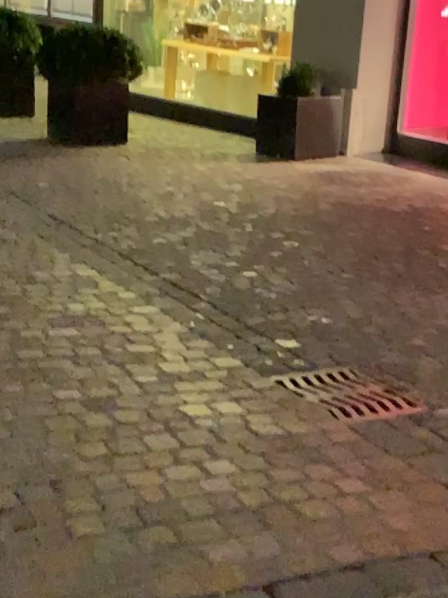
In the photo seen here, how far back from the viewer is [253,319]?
16.0 feet

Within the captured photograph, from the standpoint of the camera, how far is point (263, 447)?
349cm

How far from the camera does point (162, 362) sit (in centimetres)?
422

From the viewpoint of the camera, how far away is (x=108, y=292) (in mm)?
5046

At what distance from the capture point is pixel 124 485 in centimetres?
313

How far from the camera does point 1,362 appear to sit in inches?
158

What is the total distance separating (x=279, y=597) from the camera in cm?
260

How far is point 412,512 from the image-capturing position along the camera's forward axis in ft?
10.2

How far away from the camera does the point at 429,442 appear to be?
363 cm
